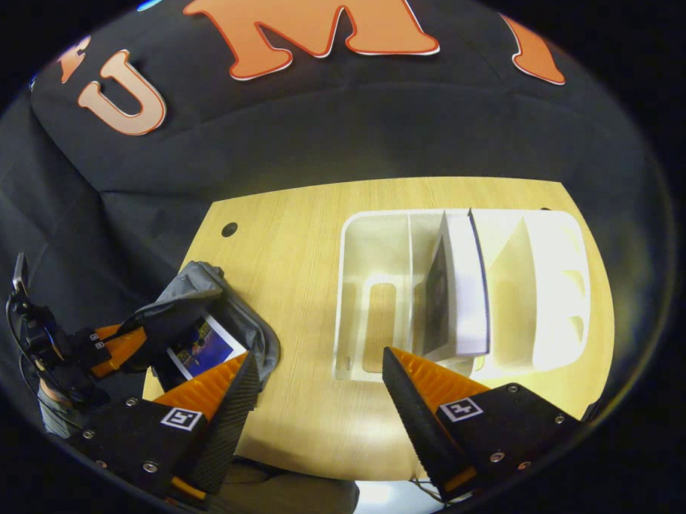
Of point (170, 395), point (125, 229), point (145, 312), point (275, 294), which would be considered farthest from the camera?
point (125, 229)

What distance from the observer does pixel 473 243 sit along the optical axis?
0.687 ft

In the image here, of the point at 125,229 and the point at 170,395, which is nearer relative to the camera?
the point at 170,395

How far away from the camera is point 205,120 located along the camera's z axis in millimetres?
401

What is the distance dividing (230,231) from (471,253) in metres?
0.650

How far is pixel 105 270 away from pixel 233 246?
66.3 centimetres

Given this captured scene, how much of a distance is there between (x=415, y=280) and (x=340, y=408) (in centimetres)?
28.8

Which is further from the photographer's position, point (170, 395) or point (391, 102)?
point (391, 102)

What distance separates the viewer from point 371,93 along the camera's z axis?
0.357 meters

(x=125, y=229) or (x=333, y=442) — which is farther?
(x=125, y=229)

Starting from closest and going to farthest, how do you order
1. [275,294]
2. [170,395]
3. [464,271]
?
[170,395]
[464,271]
[275,294]

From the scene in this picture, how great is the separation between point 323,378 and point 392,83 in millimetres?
617

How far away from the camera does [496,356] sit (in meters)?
0.307

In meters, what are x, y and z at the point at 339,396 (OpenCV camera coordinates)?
(0.002, 0.274, 0.355)

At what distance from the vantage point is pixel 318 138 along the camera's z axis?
481 millimetres

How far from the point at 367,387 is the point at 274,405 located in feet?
0.595

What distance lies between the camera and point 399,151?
50.6 centimetres

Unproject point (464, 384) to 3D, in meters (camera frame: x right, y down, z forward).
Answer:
(0.061, 0.069, 0.092)

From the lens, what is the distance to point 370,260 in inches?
15.88

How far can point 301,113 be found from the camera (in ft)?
1.347

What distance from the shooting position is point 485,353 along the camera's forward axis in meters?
0.155

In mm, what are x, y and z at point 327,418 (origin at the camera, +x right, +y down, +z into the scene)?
(-14, 316, 334)

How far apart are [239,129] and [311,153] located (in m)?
0.184
